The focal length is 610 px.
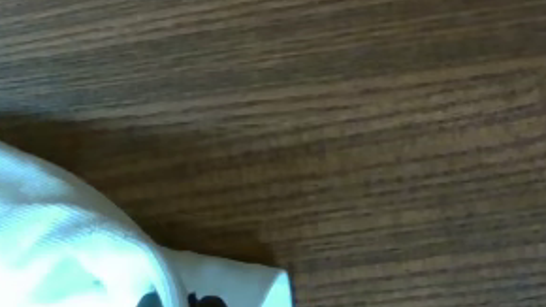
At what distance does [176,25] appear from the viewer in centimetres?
15.9

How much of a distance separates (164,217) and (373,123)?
0.059m

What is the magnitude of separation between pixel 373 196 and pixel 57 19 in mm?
97

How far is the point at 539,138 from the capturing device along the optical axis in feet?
0.508

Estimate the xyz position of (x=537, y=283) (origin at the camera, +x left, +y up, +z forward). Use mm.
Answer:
(-61, -30, 155)

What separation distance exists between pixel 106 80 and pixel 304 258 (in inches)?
2.74

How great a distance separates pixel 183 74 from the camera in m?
0.159

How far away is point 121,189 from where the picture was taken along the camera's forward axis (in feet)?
0.527

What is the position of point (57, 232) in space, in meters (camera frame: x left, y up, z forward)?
(0.053, -0.020, 0.147)

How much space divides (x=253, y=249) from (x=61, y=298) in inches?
1.97

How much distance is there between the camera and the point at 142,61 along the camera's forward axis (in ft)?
0.525

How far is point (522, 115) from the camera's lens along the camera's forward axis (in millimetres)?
155

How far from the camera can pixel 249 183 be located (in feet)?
0.520

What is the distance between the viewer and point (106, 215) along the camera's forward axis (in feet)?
0.486

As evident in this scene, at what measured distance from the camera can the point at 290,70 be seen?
15.8 cm

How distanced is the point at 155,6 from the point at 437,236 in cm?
9.2

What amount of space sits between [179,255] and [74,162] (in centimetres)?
3.8

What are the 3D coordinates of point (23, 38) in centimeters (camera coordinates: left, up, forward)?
(7.0, 3.2, 16.2)
